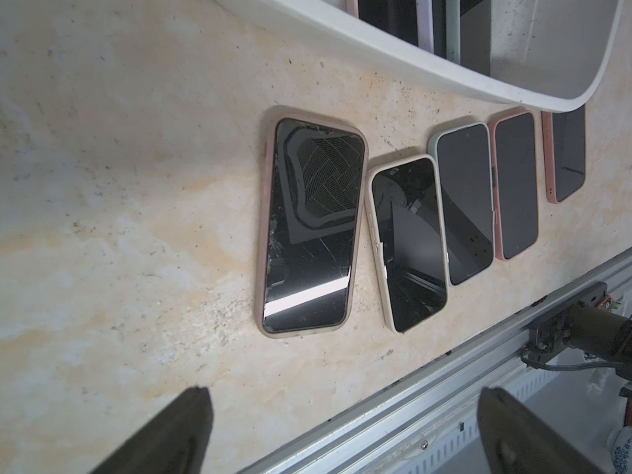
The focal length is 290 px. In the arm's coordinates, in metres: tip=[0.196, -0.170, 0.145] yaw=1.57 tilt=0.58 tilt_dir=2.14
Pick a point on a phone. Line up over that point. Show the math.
Phone: pixel (315, 149)
Where the gripper would land: (247, 276)
Gap right in the image ~ 0.052 m
Gap up in the image ~ 0.085 m
Image right, in the arm's axes = (cos(yaw), sin(yaw)) = (cos(1.57), sin(1.57)) = (0.001, 1.000)
Image up, in the arm's axes = (-sin(yaw), cos(yaw)) = (-1.000, 0.001)
Move = gap right * image right + gap up * image up = 0.052 * (0.001, 1.000) + 0.085 * (-1.000, 0.001) = (-0.085, 0.052) m
Target = tip + move = (0.196, -0.170) + (-0.085, 0.052) = (0.111, -0.118) m
Length of the move = sqrt((-0.085)**2 + 0.052**2) = 0.100 m
Lined up to begin with (within 0.02 m)? 0.100 >= 0.02, so no
